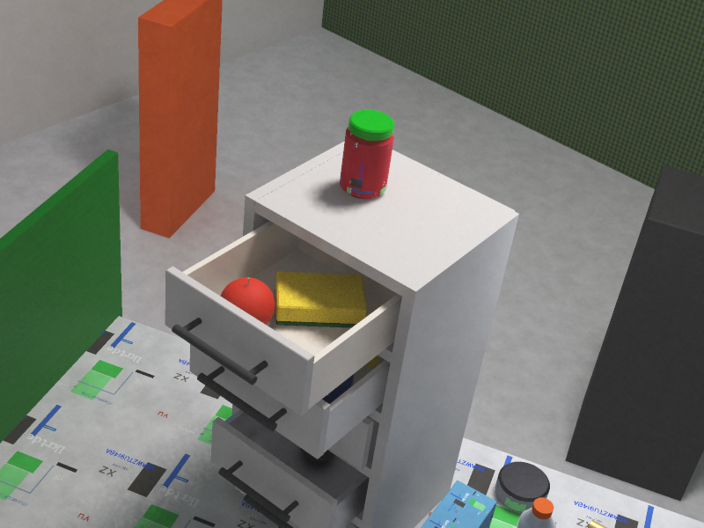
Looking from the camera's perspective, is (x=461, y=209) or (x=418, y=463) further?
(x=418, y=463)

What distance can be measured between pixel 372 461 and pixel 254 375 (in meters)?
0.310

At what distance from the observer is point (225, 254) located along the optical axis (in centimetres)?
130.7

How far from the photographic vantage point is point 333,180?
139.8 cm

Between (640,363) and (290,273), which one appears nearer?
(290,273)

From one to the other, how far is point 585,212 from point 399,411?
2939mm

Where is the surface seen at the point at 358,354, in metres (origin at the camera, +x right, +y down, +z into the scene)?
(0.008, 0.107, 1.245)

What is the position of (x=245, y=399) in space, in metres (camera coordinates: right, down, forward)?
(-0.134, 0.171, 1.327)

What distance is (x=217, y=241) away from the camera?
12.201ft

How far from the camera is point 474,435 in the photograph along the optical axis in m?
3.099

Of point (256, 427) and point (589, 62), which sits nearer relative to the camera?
point (256, 427)

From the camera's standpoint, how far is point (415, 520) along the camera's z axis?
1.636 metres

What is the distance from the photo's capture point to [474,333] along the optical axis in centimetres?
145.9

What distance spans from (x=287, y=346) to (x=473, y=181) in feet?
10.361

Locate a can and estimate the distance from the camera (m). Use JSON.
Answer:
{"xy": [521, 485], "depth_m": 1.696}

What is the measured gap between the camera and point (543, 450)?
121.30 inches

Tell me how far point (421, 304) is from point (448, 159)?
314.4cm

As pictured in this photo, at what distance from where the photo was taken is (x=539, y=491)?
1.690 meters
